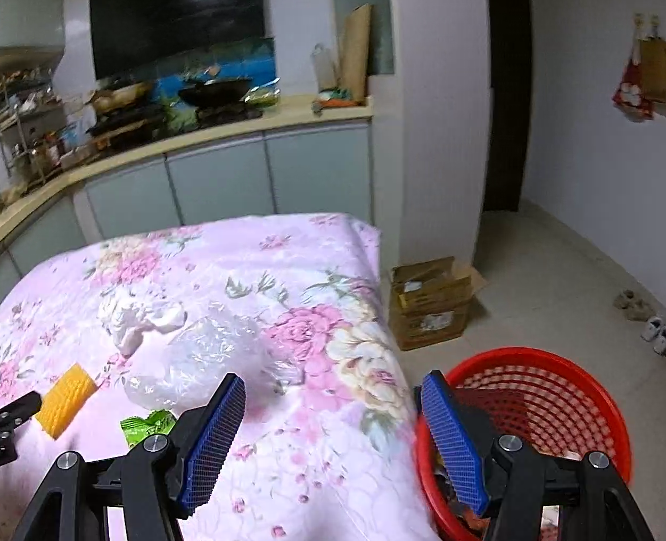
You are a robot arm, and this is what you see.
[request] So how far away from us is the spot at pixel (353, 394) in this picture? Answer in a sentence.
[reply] It's about 231 mm away.
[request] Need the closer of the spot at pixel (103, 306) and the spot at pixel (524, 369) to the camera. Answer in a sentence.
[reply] The spot at pixel (524, 369) sits closer.
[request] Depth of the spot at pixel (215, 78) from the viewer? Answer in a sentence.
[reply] I'd estimate 1115 mm.
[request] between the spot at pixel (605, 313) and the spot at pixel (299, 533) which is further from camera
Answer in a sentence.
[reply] That's the spot at pixel (605, 313).
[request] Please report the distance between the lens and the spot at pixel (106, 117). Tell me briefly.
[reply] Estimated at 1030 mm.
